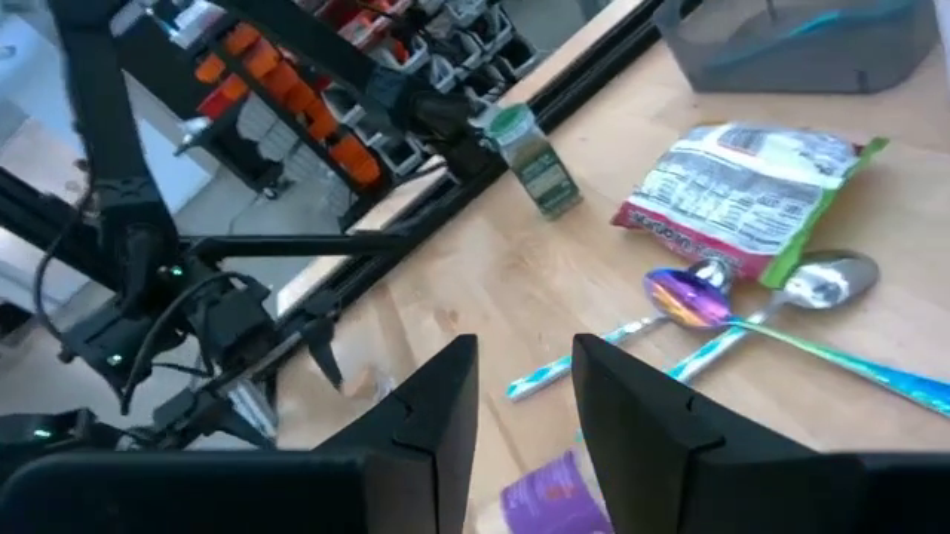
**Question:** From the camera, which is not to the right of the other, the green packet at [734, 198] or the green jar at [520, 140]?
**Answer:** The green jar.

**Question:** To tow the green packet at [734, 198] toward the nearer side edge of the picture, do you pull it right?
**Answer:** Yes.

